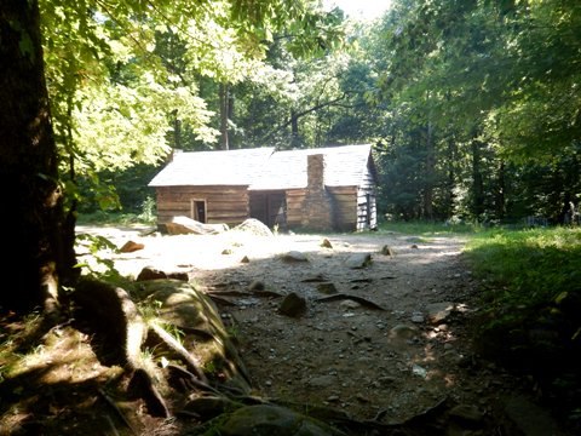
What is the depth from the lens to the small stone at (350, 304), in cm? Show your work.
Edge pixels: (339, 302), (360, 306)
Actual size across the view ≈ 34.0 cm
Size in pixels = √((360 - 339)² + (306 - 302)²) = 21 px
Focal length ≈ 380 px
Distance = focal length · actual size / size in pixels = 380 · 34.0 / 21 = 615.2 cm
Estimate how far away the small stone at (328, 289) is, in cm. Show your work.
Edge pixels: (316, 288), (336, 288)
Actual size across the view ≈ 36.0 cm
Size in pixels = 336 - 316 = 20 px
Distance = focal length · actual size / size in pixels = 380 · 36.0 / 20 = 684.0 cm
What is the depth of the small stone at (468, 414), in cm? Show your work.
Edge pixels: (450, 410), (483, 416)
Actual size across the view ≈ 30.8 cm
Size in pixels = √((483 - 450)² + (416 - 410)²) = 34 px
Distance = focal length · actual size / size in pixels = 380 · 30.8 / 34 = 344.2 cm
